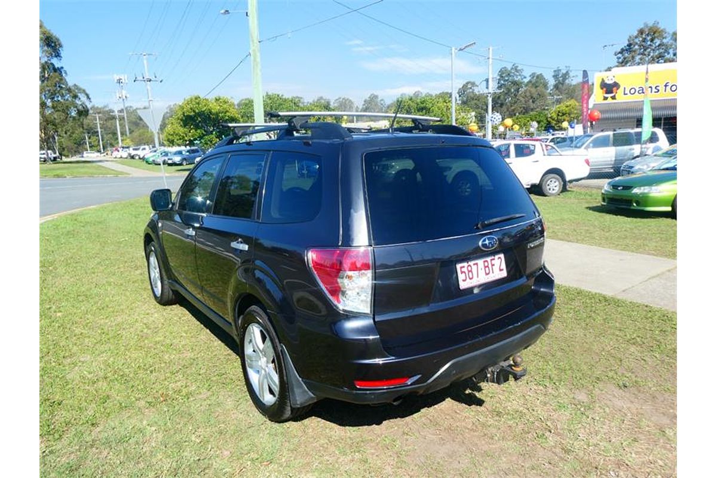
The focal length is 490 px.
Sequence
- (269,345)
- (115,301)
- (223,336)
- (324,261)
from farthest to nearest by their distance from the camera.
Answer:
(115,301) > (223,336) > (269,345) > (324,261)

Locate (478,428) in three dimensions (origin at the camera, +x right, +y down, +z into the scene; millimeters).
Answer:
(725, 1148, 2947)

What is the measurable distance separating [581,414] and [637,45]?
78.6m

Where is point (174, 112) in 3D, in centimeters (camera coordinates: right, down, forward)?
(-1530, -1057, 4056)

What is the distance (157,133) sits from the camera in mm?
13297

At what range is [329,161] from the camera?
2672mm

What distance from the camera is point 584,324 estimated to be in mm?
4375

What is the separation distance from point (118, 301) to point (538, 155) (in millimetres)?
12240

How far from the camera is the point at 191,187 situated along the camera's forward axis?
4492 mm

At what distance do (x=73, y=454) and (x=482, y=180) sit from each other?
2.93 metres

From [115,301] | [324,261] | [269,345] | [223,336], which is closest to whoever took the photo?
[324,261]

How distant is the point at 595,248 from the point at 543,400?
15.8 feet

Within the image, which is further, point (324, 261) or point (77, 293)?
point (77, 293)

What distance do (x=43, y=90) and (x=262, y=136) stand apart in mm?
53444

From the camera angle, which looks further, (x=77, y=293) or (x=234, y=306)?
(x=77, y=293)

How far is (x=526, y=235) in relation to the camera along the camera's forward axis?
306 cm

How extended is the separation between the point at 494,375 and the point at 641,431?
2.99ft

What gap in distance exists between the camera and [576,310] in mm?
4723

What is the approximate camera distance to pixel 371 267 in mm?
2404

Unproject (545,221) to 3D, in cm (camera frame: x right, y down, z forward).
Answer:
(373, -35, 970)

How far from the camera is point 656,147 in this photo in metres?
17.5

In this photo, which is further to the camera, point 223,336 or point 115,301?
point 115,301

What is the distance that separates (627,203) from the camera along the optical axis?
9.96 meters
